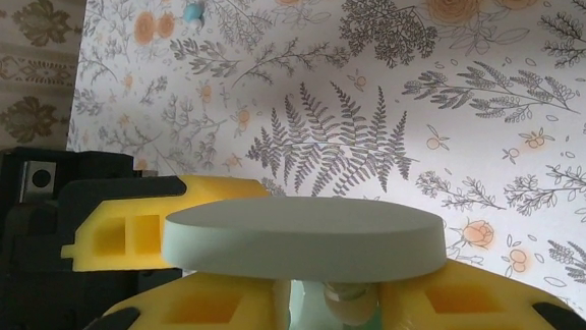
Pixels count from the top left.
[request] Report the distance the light-blue earbud at <193, 11> lies ahead of the fingertips along the gripper's heading. Give it in mm. Use a full sentence.
[reply] In the gripper's forward direction, the gap from the tips to the light-blue earbud at <193, 11> measures 343 millimetres.
